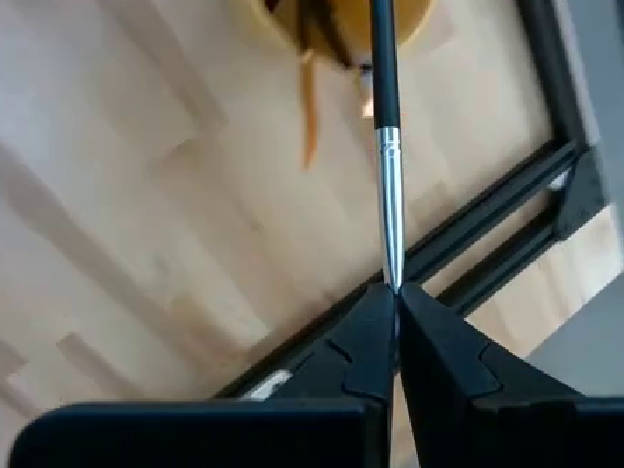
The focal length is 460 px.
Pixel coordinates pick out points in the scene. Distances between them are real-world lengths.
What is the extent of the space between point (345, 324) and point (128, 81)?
0.223m

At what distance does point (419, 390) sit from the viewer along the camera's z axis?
82mm

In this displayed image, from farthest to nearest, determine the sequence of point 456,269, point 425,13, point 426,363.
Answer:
point 456,269
point 425,13
point 426,363

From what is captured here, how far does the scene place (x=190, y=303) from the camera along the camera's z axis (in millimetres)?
302

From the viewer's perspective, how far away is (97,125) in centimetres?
25.6

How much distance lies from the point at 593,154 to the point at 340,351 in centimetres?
37.1

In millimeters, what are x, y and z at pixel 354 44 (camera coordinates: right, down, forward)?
(19, -87, 207)

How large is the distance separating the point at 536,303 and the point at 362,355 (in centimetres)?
40.2

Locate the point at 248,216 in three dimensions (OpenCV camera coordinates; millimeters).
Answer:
(-39, -11, 298)

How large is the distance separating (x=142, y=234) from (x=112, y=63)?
9.5 centimetres

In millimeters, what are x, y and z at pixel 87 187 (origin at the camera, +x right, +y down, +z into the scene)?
(-122, -26, 264)

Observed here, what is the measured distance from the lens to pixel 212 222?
0.292m

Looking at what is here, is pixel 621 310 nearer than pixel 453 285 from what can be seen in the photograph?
No

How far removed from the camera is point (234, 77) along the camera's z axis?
10.66 inches

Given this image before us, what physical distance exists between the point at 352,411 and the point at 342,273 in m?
0.298

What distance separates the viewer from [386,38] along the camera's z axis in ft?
0.372

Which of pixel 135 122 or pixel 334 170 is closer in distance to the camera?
pixel 135 122

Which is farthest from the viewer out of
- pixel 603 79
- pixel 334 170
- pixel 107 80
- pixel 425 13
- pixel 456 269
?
pixel 603 79

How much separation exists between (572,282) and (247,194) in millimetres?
329

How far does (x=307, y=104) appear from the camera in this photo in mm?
289

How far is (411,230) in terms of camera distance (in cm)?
34.2

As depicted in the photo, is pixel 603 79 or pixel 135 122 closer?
pixel 135 122

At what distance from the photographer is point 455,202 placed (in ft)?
1.143
